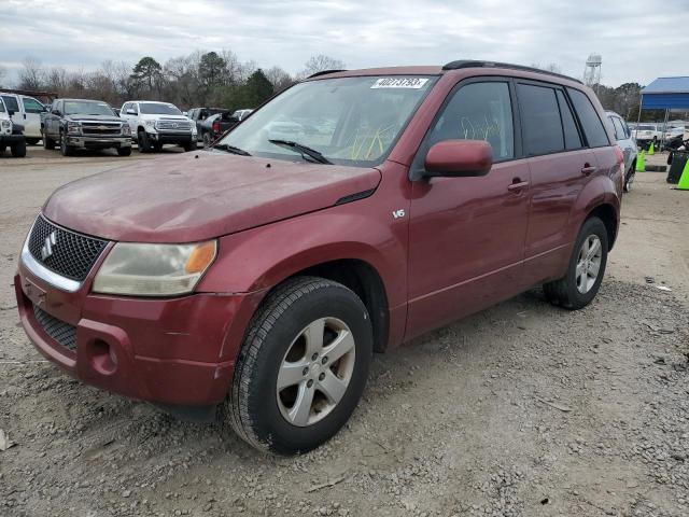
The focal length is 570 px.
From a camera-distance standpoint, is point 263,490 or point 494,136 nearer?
point 263,490

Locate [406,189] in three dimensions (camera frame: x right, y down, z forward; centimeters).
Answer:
(32, -36, 293)

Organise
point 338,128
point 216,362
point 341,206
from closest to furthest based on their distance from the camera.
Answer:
point 216,362, point 341,206, point 338,128

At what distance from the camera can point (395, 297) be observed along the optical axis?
2934mm

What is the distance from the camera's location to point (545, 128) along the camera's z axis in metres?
4.10

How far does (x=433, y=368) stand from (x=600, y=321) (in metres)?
1.79

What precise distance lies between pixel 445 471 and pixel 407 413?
52 cm

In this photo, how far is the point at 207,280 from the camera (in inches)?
87.2

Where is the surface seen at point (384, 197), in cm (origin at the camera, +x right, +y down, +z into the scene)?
(20, -30, 283)

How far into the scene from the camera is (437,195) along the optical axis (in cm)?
306

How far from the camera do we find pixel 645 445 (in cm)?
286

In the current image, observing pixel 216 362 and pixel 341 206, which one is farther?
pixel 341 206

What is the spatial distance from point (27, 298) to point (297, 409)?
4.91ft

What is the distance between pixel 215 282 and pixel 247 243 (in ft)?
0.69

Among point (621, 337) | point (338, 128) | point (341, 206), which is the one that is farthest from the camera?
point (621, 337)

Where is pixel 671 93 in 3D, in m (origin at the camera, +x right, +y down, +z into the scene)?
(18.27, -9.24, 31.67)

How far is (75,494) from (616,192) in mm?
4534

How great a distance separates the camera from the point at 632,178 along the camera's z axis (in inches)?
548

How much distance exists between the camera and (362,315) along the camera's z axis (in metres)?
2.73

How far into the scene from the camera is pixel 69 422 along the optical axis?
2891 millimetres

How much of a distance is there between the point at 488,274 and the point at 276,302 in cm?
164

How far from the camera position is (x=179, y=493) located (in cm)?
243

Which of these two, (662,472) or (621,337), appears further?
(621,337)
